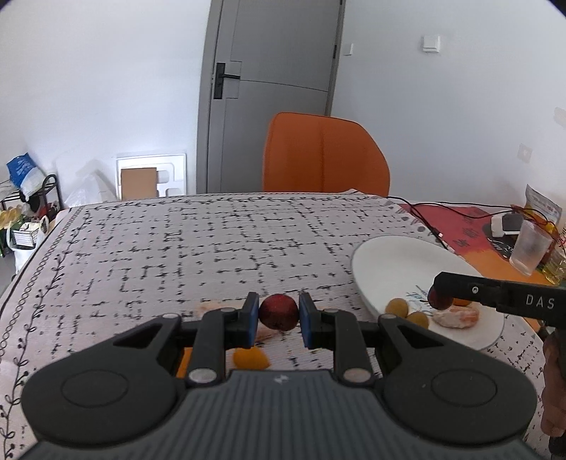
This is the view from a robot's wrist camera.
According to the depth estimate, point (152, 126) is 1.364 m from the camera.
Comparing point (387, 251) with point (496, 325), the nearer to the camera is point (496, 325).
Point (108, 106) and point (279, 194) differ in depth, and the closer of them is point (279, 194).
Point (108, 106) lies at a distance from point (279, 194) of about 1.418 m.
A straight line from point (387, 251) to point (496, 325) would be 0.174 m long.
